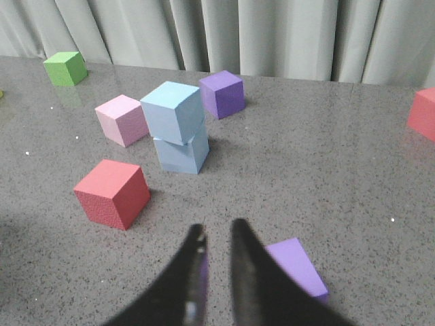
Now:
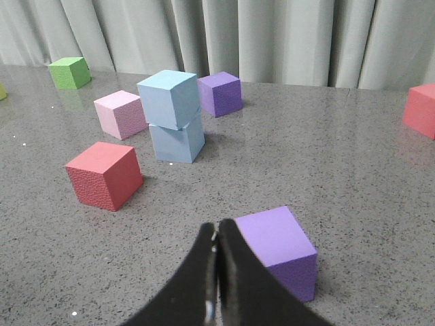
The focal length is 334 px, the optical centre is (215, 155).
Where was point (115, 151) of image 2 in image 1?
[121, 171]
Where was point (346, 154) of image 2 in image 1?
[351, 162]
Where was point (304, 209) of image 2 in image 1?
[311, 226]
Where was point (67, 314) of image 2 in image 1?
out of view
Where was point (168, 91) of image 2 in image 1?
[173, 110]
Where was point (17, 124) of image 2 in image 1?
[18, 129]
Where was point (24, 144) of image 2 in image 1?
[27, 153]
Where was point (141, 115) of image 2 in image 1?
[143, 121]
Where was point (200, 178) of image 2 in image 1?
[206, 191]
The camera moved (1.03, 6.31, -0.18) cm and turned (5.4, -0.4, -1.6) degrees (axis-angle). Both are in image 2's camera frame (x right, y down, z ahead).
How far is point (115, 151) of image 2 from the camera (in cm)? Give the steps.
Same point in image 1: (121, 171)
Lens distortion: small
With the camera's turn undone = (121, 171) rotated by (-5.4, 0.4, 1.6) degrees = (122, 200)
Disparity in y = 200 - 151 = 49 px
Pixels from centre = 200 - 155 = 45 px
Depth = (focal length * move down - pixels from centre * move ahead) / disparity = (334 * 6.31 - 45 * (-0.18)) / 49 = (2107.54 - (-8.1)) / 49 = 2115.64 / 49 = 43.2 cm
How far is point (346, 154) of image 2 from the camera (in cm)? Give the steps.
Same point in image 1: (351, 162)
Lens distortion: small
With the camera's turn undone = (351, 162) rotated by (-5.4, 0.4, 1.6) degrees = (354, 198)
Disparity in y = 198 - 154 = 44 px
Pixels from centre = 198 - 155 = 43 px
Depth = (focal length * move down - pixels from centre * move ahead) / disparity = (334 * 6.31 - 43 * (-0.18)) / 44 = (2107.54 - (-7.74)) / 44 = 2115.28 / 44 = 48.1 cm
